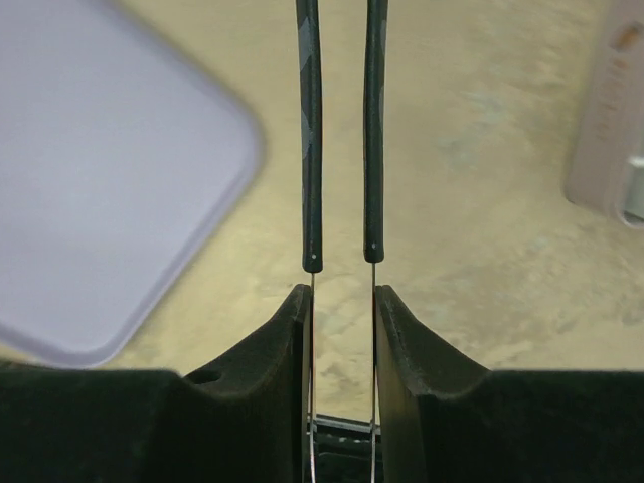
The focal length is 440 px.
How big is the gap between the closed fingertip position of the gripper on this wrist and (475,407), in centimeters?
10.9

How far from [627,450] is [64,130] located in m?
0.302

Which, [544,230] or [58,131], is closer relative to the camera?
[58,131]

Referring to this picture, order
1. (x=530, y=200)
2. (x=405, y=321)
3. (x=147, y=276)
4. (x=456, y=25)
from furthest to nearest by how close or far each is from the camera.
(x=530, y=200) > (x=147, y=276) > (x=456, y=25) > (x=405, y=321)

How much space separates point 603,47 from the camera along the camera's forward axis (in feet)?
0.936

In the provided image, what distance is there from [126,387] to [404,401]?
1.91 inches

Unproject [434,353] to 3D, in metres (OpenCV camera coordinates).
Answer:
(0.022, 0.022, 0.086)

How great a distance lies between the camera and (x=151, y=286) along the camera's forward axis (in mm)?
309

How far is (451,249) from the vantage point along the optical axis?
0.337 metres

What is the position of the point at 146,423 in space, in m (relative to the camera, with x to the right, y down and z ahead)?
(-0.014, 0.014, 0.035)

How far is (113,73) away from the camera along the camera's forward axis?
0.843 feet

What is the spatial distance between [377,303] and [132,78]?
0.215m

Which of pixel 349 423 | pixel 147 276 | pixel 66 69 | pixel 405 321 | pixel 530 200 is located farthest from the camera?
pixel 349 423

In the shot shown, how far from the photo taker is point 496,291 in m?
0.359

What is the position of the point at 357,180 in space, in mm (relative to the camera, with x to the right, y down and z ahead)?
(25, -42, 305)

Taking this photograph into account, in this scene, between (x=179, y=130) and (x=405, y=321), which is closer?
(x=405, y=321)

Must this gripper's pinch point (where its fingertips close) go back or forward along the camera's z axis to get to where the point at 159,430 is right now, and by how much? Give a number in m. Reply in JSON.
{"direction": "back", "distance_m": 0.112}

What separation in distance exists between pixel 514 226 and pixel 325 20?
20.7 cm

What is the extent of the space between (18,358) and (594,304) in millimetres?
467

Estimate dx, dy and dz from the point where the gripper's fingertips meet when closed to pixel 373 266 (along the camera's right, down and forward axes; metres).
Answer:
(0.031, 0.001, 0.173)

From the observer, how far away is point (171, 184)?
0.285m

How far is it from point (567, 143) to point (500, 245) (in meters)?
0.090

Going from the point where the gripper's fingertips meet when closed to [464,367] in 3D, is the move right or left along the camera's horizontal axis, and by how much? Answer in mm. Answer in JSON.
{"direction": "right", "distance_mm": 18}

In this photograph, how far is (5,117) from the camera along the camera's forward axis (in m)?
0.258

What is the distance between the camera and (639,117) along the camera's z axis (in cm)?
25.8

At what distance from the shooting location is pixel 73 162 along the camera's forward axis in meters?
0.272
